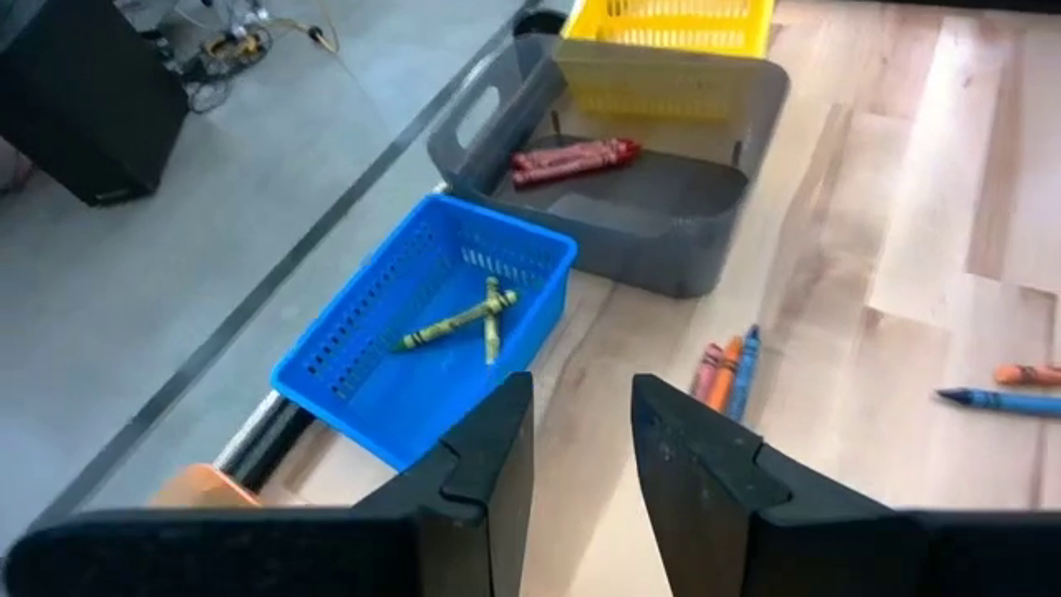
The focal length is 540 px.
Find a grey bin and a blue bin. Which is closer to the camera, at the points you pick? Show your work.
Grey bin: pixel (650, 213), depth: about 37.7 cm
Blue bin: pixel (392, 397), depth: about 33.1 cm
Compare the depths: 33.1 < 37.7
Answer: blue bin
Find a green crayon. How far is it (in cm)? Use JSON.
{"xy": [491, 305], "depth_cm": 33.7}
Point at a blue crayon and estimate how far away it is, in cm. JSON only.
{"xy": [750, 354], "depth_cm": 29.9}
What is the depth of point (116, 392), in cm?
145.9
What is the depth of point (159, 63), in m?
2.124
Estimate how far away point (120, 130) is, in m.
1.839
